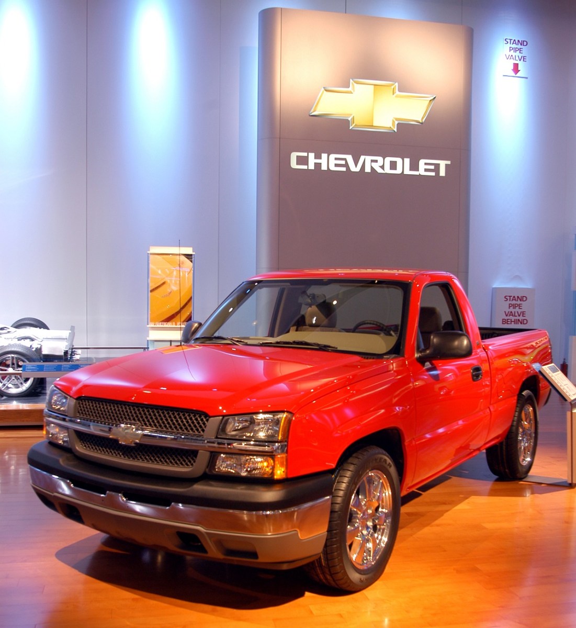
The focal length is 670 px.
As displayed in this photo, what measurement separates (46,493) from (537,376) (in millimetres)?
4038

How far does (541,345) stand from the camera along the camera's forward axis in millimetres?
5777

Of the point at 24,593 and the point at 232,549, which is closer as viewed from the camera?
the point at 232,549

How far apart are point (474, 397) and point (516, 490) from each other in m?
1.36

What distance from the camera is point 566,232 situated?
478 inches

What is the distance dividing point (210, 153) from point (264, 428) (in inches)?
330

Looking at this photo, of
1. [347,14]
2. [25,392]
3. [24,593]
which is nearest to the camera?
[24,593]

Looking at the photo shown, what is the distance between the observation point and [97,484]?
3.08 meters

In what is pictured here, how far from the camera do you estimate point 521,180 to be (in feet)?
39.1

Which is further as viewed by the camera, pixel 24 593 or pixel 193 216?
pixel 193 216

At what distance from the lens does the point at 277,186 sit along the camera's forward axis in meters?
9.67

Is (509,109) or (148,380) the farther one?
(509,109)

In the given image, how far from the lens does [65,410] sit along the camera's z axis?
11.2 ft

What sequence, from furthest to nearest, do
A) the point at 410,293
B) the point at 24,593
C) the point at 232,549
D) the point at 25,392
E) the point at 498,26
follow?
1. the point at 498,26
2. the point at 25,392
3. the point at 410,293
4. the point at 24,593
5. the point at 232,549

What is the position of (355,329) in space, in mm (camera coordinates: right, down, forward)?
(399, 94, 3982)

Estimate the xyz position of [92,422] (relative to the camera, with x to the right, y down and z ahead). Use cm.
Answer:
(-93, 52, 321)

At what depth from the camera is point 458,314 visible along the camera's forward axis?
461 centimetres

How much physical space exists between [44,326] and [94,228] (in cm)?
174

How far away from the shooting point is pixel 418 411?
12.1 ft

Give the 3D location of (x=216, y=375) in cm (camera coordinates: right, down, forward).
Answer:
(-34, 29, 321)

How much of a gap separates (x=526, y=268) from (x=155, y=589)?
10.1 metres

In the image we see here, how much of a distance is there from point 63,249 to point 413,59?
597 centimetres

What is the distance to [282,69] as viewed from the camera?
9.59 metres
